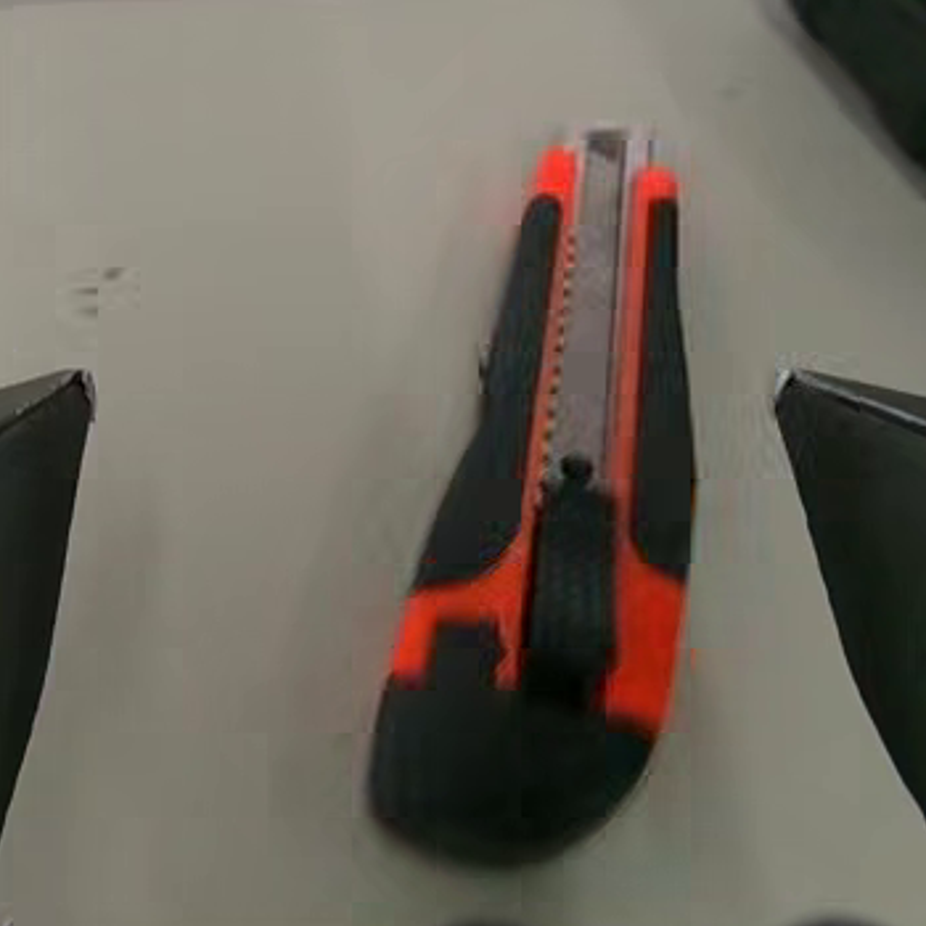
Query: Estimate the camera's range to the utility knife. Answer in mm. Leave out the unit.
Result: 152
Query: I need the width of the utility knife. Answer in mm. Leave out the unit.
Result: 36
